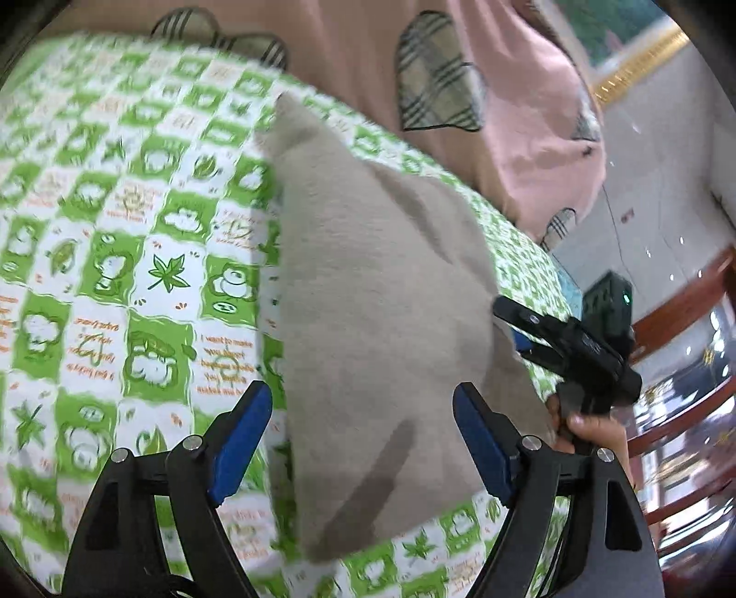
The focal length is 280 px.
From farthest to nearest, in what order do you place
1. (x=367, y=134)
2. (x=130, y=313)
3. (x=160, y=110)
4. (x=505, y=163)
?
(x=505, y=163), (x=367, y=134), (x=160, y=110), (x=130, y=313)

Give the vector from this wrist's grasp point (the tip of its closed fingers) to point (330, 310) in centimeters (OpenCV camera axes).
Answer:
(-1.6, -3.4, 1.7)

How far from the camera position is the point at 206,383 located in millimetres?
126

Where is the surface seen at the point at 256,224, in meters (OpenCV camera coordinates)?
(-0.074, -0.059, 0.183)

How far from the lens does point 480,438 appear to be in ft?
0.270

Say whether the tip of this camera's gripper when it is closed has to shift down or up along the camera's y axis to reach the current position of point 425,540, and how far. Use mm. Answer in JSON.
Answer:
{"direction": "down", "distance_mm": 138}

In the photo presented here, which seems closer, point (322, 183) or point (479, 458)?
point (479, 458)

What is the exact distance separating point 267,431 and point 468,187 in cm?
49.8

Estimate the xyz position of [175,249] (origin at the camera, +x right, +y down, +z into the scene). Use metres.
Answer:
(-0.110, -0.035, 0.139)

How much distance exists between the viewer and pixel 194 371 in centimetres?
12.4

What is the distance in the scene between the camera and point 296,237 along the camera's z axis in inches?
6.20

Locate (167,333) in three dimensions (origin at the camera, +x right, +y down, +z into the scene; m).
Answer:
(-0.100, 0.012, 0.121)

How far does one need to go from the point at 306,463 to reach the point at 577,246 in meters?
1.555

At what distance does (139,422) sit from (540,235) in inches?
32.91

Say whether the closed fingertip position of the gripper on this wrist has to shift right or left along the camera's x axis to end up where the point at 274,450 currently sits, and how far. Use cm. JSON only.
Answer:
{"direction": "left", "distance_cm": 4.7}

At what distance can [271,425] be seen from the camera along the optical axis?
14.1 cm

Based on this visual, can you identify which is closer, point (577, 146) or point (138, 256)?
point (138, 256)

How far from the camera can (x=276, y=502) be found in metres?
0.121

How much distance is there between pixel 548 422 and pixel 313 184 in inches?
10.36

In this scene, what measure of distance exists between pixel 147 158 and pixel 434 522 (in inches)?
13.66

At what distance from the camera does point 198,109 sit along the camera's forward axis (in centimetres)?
17.8

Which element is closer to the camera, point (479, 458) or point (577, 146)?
point (479, 458)

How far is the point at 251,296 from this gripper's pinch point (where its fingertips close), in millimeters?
85

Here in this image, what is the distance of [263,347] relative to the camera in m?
0.155

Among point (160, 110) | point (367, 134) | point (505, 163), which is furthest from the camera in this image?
point (505, 163)

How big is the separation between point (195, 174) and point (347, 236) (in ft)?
0.418

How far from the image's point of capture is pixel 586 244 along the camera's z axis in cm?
109.2
